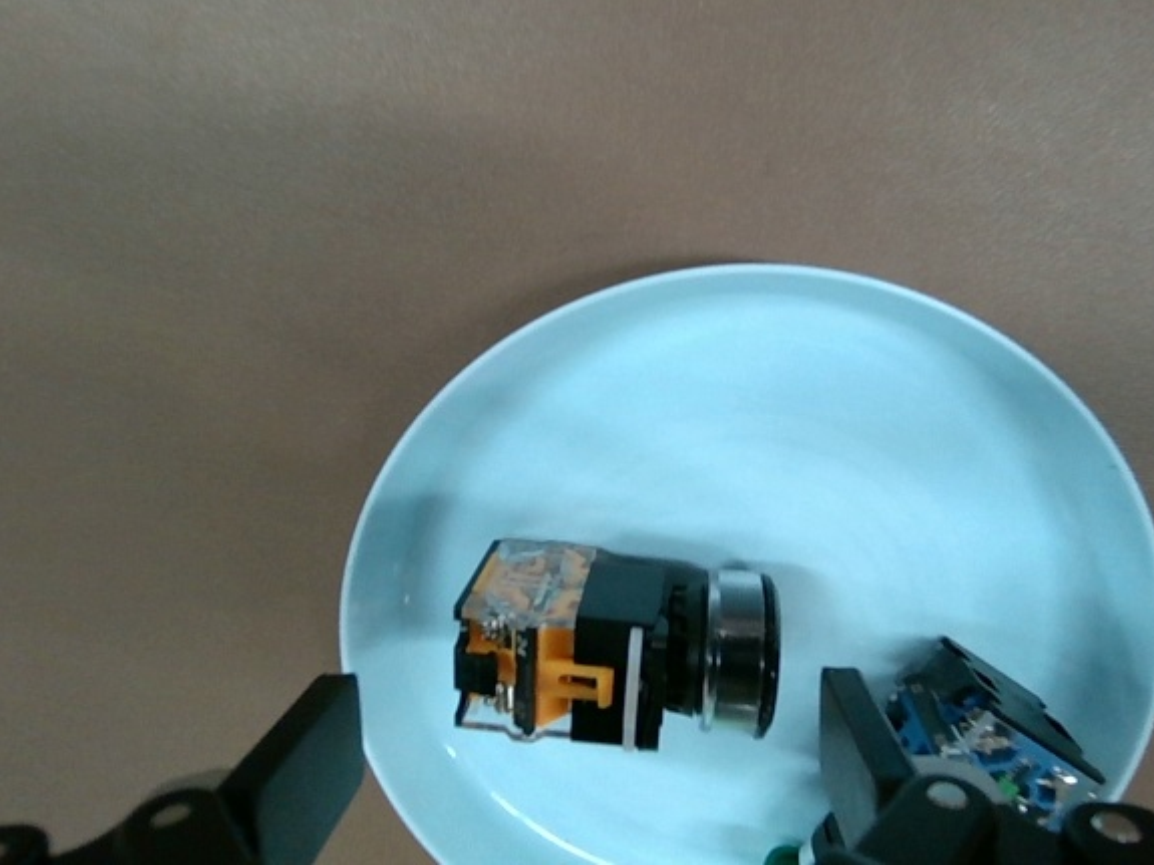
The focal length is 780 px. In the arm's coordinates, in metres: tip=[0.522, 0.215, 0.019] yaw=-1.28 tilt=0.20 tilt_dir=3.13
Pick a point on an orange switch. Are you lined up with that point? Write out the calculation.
Orange switch: at (609, 649)
Going straight down, the gripper lands at: (595, 686)
Offset right in the image: about 0.004 m
Offset up in the image: about 0.013 m
Image right, in the arm's axes = (cos(yaw), sin(yaw)) = (cos(-1.28), sin(-1.28)) = (0.287, -0.958)
Image up, in the arm's axes = (-sin(yaw), cos(yaw)) = (0.958, 0.287)
Move = offset right * image right + offset up * image up = 0.004 * (0.287, -0.958) + 0.013 * (0.958, 0.287) = (0.014, 0.000) m
Target = tip + move = (0.522, 0.215) + (0.014, 0.000) = (0.536, 0.215) m
Length of the move = sqrt(0.014^2 + 0.000^2) = 0.014 m
Lined up (within 0.02 m)? 0.014 < 0.02, so yes
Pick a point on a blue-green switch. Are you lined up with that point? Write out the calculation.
Blue-green switch: at (988, 735)
Going straight down, the gripper lands at: (595, 686)
Offset right in the image: about 0.084 m
Offset up in the image: about -0.013 m
Image right, in the arm's axes = (cos(yaw), sin(yaw)) = (cos(-1.28), sin(-1.28)) = (0.287, -0.958)
Image up, in the arm's axes = (-sin(yaw), cos(yaw)) = (0.958, 0.287)
Move = offset right * image right + offset up * image up = 0.084 * (0.287, -0.958) + (-0.013) * (0.958, 0.287) = (0.012, -0.084) m
Target = tip + move = (0.522, 0.215) + (0.012, -0.084) = (0.534, 0.131) m
Length of the move = sqrt(0.012^2 + (-0.084)^2) = 0.085 m
Lined up (within 0.02 m)? 0.085 >= 0.02, so no
